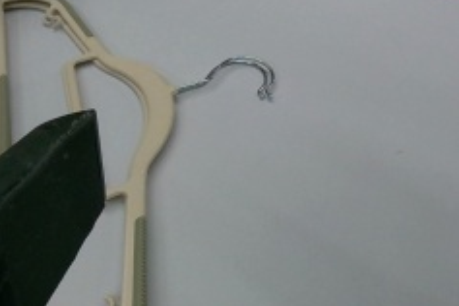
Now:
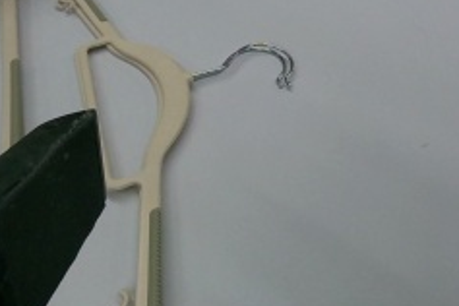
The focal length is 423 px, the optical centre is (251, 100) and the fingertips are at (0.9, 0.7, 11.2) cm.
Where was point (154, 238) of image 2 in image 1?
[139, 246]
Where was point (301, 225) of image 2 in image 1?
[285, 231]
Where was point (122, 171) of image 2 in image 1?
[109, 181]
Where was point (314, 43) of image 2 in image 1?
[295, 56]
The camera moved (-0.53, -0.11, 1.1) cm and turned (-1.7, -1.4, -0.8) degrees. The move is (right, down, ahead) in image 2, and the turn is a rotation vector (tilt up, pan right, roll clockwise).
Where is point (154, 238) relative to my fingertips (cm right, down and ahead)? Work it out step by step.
In image 1: (139, 246)
Lens distortion: small
Corrected for the turn = (139, 246) rotated by (1.7, 1.4, 0.8) degrees = (149, 230)
Parallax in y = 230 - 238 = -8 px, too small to triangulate
Depth ~ 22.3 cm
Right of the camera = (x - centre x) * depth / focal length = (154 - 251) * 22.3 / 423 = -5.1 cm
Down from the camera = (y - centre y) * depth / focal length = (238 - 100) * 22.3 / 423 = 7.3 cm
From the fingertips = (right, down, depth) - fingertips = (-5.1, 7.3, 22.3) - (0.9, 0.7, 11.2) = (-6.0, 6.6, 11.1) cm
Between the fingers? no
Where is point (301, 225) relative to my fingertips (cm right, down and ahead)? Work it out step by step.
In image 1: (285, 231)
Lens distortion: small
Corrected for the turn = (285, 231) rotated by (1.7, 1.4, 0.8) degrees = (293, 218)
Parallax in x = 293 - 301 = -8 px, too small to triangulate
Depth ~ 23.2 cm
Right of the camera = (x - centre x) * depth / focal length = (301 - 251) * 23.2 / 423 = 2.7 cm
Down from the camera = (y - centre y) * depth / focal length = (225 - 100) * 23.2 / 423 = 6.9 cm
From the fingertips = (right, down, depth) - fingertips = (2.7, 6.9, 23.2) - (0.9, 0.7, 11.2) = (1.8, 6.2, 12.0) cm
Between the fingers? no
